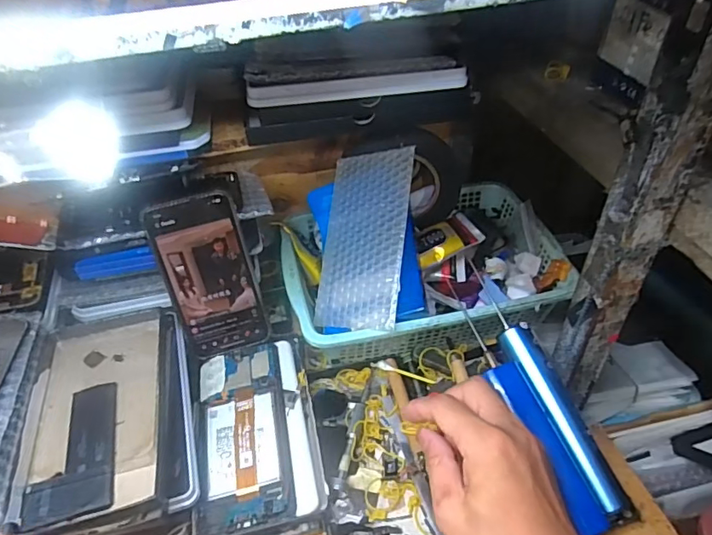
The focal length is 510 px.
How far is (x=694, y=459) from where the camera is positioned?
0.497m

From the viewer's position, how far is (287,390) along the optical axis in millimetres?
447

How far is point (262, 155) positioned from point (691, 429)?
20.54 inches

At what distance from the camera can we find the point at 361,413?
0.451 metres

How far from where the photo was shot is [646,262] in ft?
1.131

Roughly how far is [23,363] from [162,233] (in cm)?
14.1

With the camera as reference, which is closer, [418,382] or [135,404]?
[135,404]

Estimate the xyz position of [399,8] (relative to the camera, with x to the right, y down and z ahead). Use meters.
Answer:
(0.017, -0.100, 0.198)

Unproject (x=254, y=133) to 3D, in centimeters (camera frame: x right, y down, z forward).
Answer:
(-8.3, -10.9, 41.6)

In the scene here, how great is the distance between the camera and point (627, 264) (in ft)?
1.114

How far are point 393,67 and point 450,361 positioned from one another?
0.259 m

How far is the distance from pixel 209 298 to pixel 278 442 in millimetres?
141

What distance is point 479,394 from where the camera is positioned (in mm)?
357

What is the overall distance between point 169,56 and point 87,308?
0.803 ft

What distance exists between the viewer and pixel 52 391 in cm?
40.9

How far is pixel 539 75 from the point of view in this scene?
0.435 m

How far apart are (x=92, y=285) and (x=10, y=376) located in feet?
0.376

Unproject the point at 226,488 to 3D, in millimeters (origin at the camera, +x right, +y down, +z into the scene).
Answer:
(-99, 168, 389)

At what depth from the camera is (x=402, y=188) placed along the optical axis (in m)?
0.457

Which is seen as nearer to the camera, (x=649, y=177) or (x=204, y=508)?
(x=649, y=177)

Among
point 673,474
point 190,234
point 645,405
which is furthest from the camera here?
point 645,405

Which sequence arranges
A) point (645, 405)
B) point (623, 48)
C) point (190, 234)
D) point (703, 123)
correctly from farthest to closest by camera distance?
point (645, 405) → point (190, 234) → point (623, 48) → point (703, 123)

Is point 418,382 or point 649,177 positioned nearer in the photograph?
point 649,177
